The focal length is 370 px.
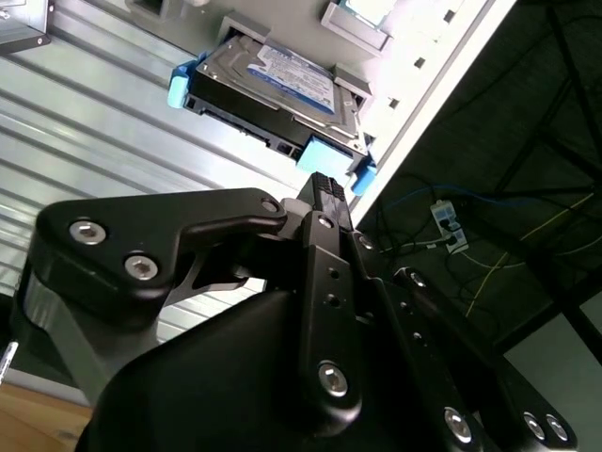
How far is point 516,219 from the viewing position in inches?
53.22

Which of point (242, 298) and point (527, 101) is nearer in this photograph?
point (242, 298)

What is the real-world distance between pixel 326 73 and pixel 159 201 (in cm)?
25.0

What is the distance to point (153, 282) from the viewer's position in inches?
2.74

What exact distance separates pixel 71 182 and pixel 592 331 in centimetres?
120.1

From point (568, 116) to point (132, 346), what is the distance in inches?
56.05

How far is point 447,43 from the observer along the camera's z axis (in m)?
0.312

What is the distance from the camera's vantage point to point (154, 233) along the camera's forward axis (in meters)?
0.080

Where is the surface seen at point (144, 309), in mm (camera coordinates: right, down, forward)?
(-29, 16, 69)

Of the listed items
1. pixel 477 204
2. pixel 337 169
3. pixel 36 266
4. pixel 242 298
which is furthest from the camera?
pixel 477 204

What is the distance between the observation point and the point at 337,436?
2.46 inches

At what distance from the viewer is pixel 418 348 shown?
82 mm

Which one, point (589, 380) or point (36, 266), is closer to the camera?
point (36, 266)

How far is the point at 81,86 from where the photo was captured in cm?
34.7

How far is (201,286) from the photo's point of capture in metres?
0.104

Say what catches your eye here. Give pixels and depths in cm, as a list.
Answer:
- blue rail (331, 155): 20.4 cm
- disk (283, 79): 23.7 cm

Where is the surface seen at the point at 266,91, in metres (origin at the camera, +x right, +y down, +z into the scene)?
(-0.018, -0.072, 0.202)

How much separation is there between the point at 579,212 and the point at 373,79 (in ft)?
4.502
